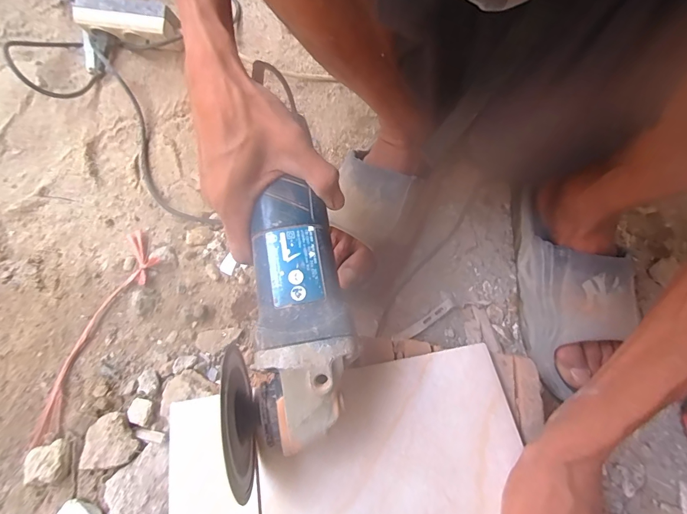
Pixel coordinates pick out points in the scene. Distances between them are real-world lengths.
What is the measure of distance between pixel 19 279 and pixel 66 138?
0.207 m

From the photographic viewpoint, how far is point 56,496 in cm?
34.5

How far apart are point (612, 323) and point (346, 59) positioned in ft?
1.166

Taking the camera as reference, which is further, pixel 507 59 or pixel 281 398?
pixel 507 59

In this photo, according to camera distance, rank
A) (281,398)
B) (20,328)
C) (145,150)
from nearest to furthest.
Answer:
(281,398)
(20,328)
(145,150)

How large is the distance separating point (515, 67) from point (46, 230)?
555 mm

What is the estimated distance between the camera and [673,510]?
35.9cm

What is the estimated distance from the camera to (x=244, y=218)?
0.272 metres

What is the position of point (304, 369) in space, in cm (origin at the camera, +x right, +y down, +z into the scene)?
(-2.4, 7.1, 23.1)

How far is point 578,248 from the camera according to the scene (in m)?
0.384

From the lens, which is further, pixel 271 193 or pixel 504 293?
pixel 504 293

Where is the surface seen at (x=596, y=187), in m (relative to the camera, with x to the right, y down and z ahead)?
(0.237, -0.066, 0.344)

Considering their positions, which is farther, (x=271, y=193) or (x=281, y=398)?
(x=271, y=193)

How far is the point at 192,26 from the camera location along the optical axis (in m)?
0.257

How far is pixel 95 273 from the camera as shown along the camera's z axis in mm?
449

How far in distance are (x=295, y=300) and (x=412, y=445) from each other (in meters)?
0.153

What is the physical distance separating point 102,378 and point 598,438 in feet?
1.479

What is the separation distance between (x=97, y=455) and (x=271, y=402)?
0.781 feet

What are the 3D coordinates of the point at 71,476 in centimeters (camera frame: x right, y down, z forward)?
(-26.0, 21.0, 35.1)

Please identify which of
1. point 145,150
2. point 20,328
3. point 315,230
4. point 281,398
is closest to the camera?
point 281,398

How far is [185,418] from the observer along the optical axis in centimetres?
29.6

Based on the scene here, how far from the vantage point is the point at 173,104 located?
1.779ft

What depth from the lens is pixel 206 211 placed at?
1.602ft
